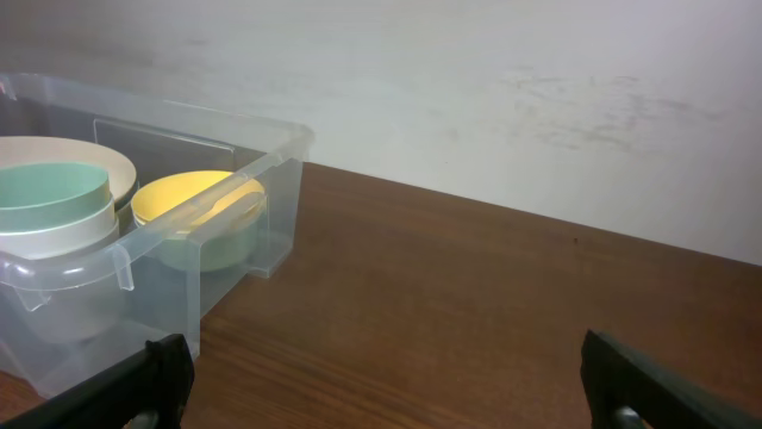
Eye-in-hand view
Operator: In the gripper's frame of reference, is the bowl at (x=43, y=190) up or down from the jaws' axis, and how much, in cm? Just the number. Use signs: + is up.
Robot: -2.6
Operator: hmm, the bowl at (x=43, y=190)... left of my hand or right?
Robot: left
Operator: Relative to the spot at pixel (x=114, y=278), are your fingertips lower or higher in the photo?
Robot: lower
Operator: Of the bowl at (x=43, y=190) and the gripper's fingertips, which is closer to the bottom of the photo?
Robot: the gripper's fingertips
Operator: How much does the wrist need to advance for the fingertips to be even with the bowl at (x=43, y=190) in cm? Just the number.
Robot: 17.8
